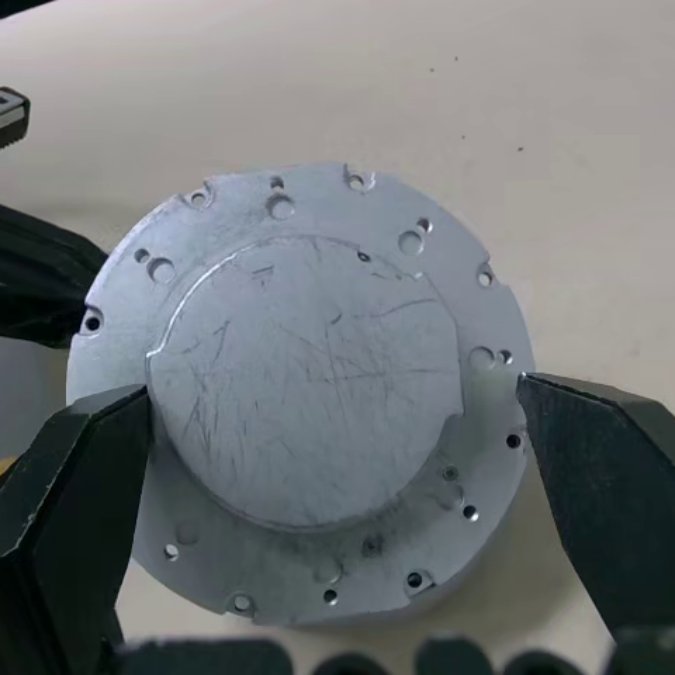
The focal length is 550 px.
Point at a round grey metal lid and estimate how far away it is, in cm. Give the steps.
Location: (322, 333)
Edge pixels: (272, 170), (332, 619)
Apparent size = √((332 − 272)² + (619 − 170)²) = 453 px
Actual size ≈ 8.3 cm
Distance = focal length × actual size / apparent size = 550 × 8.3 / 453 = 10.1 cm
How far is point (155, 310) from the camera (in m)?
0.103
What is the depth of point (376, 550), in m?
0.097
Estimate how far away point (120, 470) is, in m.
0.082
